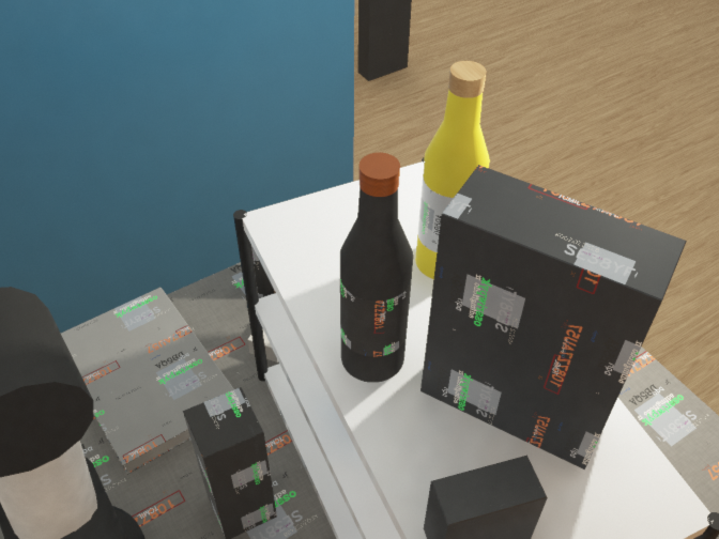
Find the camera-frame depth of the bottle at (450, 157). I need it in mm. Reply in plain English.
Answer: The camera is 682 mm from the bottle at (450, 157).
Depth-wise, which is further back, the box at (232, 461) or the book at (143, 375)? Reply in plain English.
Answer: The more distant is the book.
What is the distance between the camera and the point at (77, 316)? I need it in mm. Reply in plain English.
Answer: I'd estimate 1557 mm.
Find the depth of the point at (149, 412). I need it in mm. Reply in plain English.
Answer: It's about 1016 mm away.
